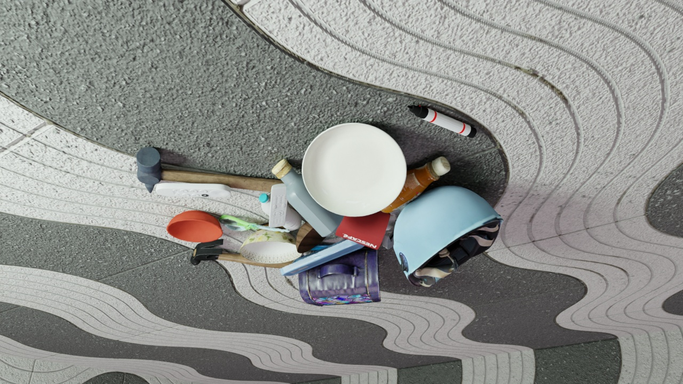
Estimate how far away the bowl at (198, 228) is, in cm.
110.1
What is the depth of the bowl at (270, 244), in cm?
116.0
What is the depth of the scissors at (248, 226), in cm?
109.7
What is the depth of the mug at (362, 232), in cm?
106.1
